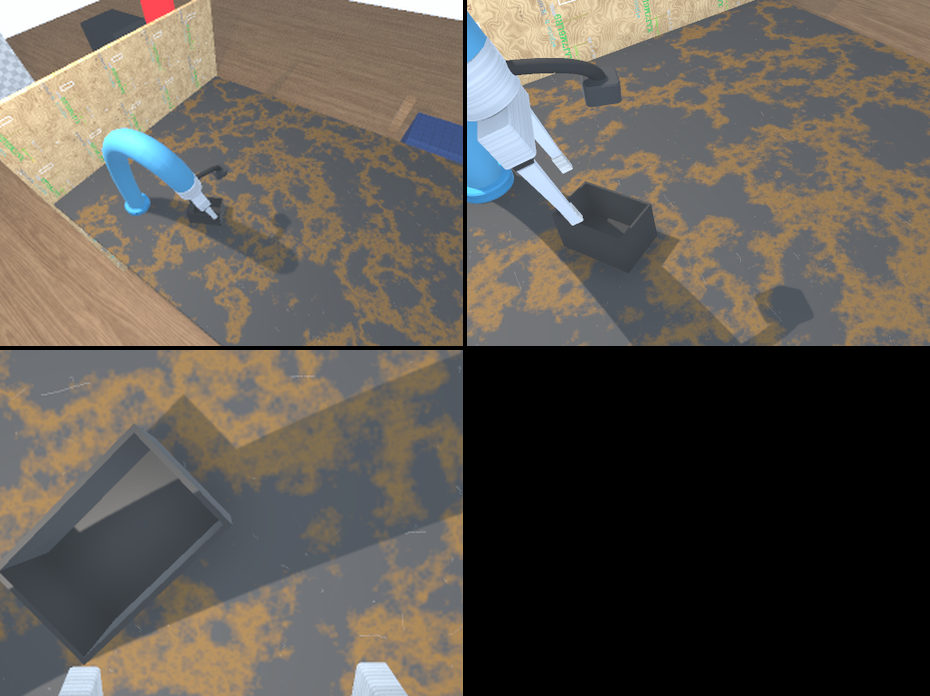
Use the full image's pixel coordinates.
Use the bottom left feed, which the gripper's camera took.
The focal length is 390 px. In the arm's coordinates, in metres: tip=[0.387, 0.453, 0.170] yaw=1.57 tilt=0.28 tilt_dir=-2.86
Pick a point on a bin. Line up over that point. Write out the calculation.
Bin: at (112, 543)
Spot straight below the gripper: (225, 567)
Error right in the picture ≈ -0.079 m
Error up in the picture ≈ 0.018 m
Picture right, in the arm's axes = (cos(yaw), sin(yaw)) = (cos(1.57), sin(1.57)) = (0.001, 1.000)
Picture up, in the arm's axes = (-sin(yaw), cos(yaw)) = (-1.000, 0.001)
Move = error right × picture right + error up × picture up = -0.079 × (0.001, 1.000) + 0.018 × (-1.000, 0.001) = (-0.018, -0.079) m
Target = tip + move = (0.387, 0.453) + (-0.018, -0.079) = (0.369, 0.374) m
Distance to move = √((-0.018)² + (-0.079)²) = 0.081 m
Already lined up (within 0.02 m)? 0.081 ≥ 0.02, so no
